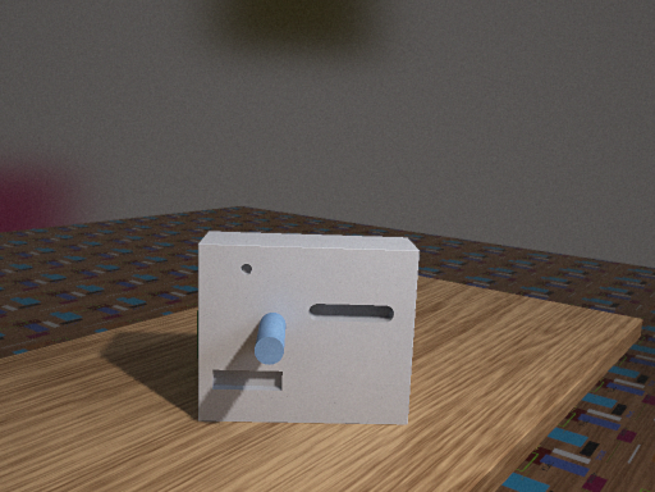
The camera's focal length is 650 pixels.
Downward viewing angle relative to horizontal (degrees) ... 11
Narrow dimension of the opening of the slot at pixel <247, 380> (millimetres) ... 19
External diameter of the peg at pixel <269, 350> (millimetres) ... 23
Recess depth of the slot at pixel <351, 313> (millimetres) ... 18
